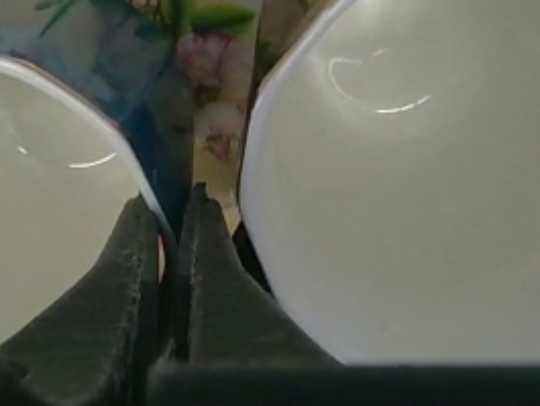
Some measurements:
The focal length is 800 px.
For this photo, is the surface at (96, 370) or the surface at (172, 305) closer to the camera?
The surface at (96, 370).
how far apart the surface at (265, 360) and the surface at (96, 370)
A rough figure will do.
Roughly 16 millimeters.
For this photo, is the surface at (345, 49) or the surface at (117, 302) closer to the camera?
The surface at (117, 302).
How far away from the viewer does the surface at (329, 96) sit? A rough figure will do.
Roughly 231 millimeters.
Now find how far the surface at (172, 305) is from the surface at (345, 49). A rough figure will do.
Roughly 143 millimeters.
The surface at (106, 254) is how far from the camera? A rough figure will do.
Roughly 113 millimeters.
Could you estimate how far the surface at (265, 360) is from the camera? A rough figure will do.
Roughly 79 millimeters.
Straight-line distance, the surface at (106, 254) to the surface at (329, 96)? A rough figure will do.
Roughly 130 millimeters.
